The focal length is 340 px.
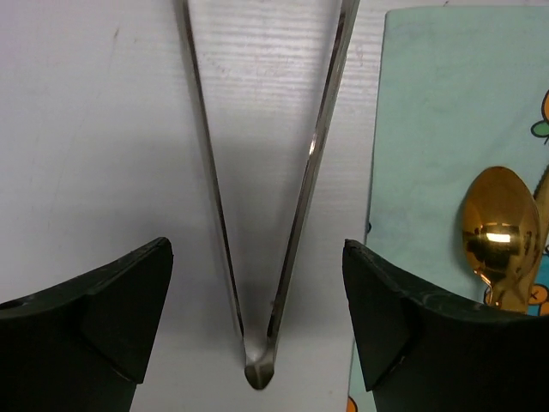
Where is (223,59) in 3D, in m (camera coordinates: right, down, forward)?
(-0.022, -0.075, 0.168)

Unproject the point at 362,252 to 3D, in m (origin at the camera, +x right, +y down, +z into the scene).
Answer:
(0.034, 0.016, 0.123)

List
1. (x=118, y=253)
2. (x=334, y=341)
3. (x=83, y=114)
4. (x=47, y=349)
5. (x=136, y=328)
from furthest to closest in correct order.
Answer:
(x=334, y=341) > (x=118, y=253) > (x=83, y=114) > (x=136, y=328) > (x=47, y=349)

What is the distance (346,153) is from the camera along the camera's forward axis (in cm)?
18.4

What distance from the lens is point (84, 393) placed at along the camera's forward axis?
82 mm

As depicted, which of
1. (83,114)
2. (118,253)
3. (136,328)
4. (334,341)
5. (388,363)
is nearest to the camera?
(388,363)

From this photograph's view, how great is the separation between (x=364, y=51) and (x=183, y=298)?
170mm

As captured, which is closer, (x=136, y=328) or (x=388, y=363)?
(x=388, y=363)

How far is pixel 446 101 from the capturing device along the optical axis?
179 millimetres

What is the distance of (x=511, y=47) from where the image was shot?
0.571 ft

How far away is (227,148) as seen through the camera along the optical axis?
0.590 feet

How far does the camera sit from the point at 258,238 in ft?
0.64

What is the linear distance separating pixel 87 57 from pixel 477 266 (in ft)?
0.78

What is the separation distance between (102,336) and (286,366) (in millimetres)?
156

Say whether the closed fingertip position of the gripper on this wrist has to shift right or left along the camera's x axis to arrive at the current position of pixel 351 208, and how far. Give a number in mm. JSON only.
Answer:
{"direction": "right", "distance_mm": 53}

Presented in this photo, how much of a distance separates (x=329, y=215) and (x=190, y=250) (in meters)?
0.08

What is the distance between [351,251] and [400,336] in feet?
0.17

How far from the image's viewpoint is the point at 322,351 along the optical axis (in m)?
0.22

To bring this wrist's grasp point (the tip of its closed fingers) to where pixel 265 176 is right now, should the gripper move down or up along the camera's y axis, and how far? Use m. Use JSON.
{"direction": "up", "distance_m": 0.035}

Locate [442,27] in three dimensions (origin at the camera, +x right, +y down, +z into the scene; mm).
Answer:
(89, -92, 170)

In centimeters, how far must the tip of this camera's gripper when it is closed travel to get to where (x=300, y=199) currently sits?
5.1

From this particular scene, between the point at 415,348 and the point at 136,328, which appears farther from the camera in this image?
the point at 136,328

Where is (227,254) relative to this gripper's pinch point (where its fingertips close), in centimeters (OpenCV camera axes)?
(-1.8, 0.9, 4.6)

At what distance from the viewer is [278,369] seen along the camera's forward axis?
0.718ft

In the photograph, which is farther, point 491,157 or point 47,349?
point 491,157

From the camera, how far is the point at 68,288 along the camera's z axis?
0.293 ft

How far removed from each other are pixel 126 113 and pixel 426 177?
167 mm
